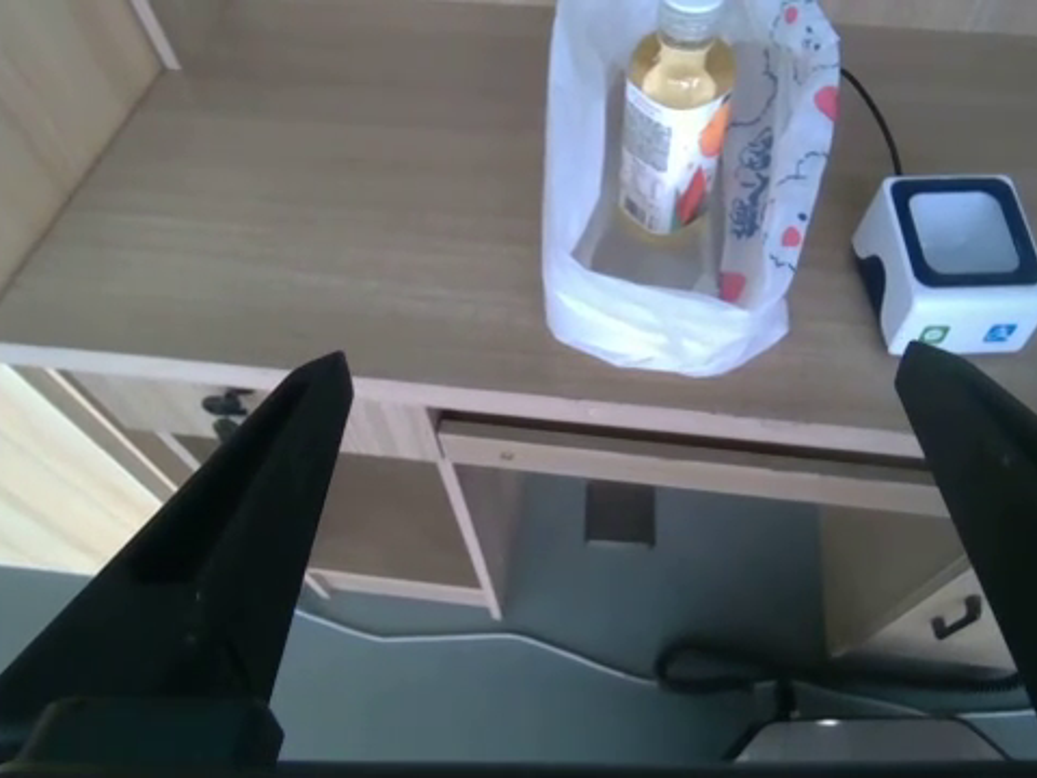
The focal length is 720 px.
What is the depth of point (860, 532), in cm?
93.4
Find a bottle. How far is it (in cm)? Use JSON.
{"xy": [681, 72], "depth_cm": 41.8}
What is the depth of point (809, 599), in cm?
106.6
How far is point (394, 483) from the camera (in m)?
1.043
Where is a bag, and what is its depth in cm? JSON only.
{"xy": [653, 327], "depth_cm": 40.2}
